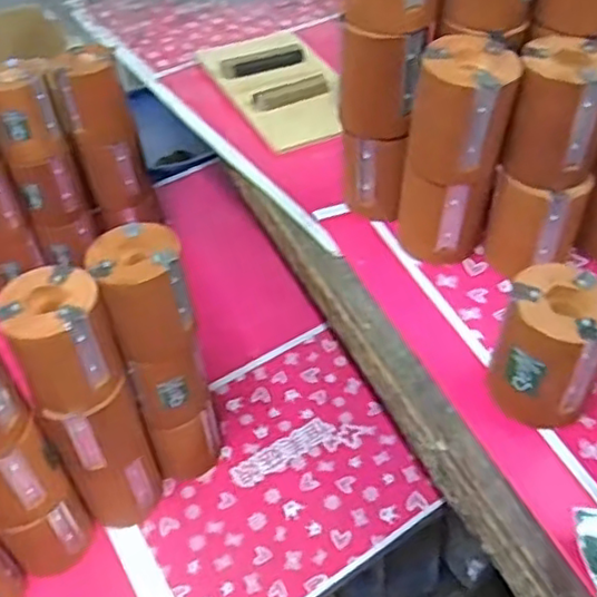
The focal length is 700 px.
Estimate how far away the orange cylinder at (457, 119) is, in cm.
58.2
